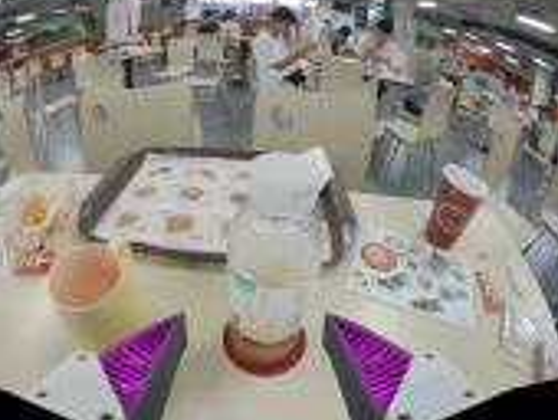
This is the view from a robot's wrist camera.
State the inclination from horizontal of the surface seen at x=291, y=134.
75 deg

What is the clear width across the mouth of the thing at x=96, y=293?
0.080 meters

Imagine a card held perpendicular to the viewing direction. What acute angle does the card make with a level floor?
52 deg

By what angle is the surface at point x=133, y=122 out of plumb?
14 deg

